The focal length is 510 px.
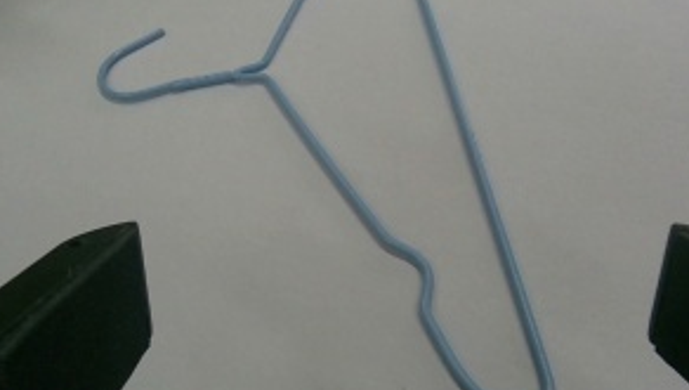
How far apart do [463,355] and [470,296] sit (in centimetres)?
2.5

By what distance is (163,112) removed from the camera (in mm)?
289

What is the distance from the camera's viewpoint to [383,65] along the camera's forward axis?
0.294 meters

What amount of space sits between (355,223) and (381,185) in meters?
0.024

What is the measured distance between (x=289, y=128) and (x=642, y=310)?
0.184 meters

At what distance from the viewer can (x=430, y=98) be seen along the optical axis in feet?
0.910

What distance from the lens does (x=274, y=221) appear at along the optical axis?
242 mm

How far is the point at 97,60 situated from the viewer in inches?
12.56

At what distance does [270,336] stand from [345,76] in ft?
0.498

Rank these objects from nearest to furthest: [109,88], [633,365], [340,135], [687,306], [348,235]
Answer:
1. [687,306]
2. [633,365]
3. [348,235]
4. [340,135]
5. [109,88]

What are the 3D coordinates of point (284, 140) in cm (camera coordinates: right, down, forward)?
(-3.1, -2.8, 27.0)

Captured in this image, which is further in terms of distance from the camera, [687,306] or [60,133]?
[60,133]

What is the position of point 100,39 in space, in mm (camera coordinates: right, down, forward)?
(-155, -99, 330)

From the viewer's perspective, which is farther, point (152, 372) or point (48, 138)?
point (48, 138)

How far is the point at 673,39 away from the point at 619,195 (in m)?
0.116

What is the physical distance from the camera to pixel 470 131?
260 mm

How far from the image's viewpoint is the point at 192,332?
8.47 inches

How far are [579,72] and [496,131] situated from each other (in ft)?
0.205

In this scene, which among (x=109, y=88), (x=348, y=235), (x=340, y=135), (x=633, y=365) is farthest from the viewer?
(x=109, y=88)

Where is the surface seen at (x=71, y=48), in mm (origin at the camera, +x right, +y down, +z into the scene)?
(-172, -92, 328)

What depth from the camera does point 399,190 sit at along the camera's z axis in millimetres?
246

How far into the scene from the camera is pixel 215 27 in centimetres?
32.6
